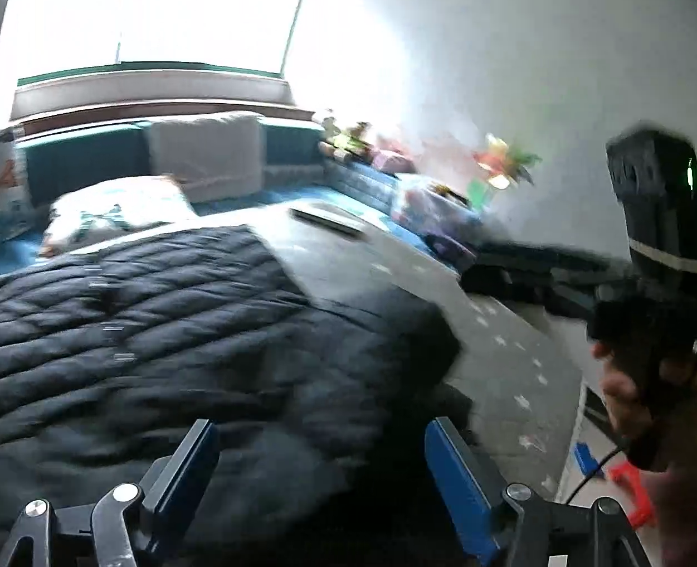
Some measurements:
For pixel [252, 483] versus pixel [458, 133], closer to the camera is pixel [252, 483].
The real-world distance between pixel [252, 483] and pixel [208, 182] is approximately 1.53 metres.
In this image, the depth of pixel [178, 488] is roughly 0.07 metres.
Relative to the camera, pixel [208, 182] sits at a depth of 1.46 metres.
Given pixel [535, 172] and pixel [332, 202], the farther one from the lens is pixel [332, 202].
The distance from the camera to pixel [306, 170] is 1.90 metres.
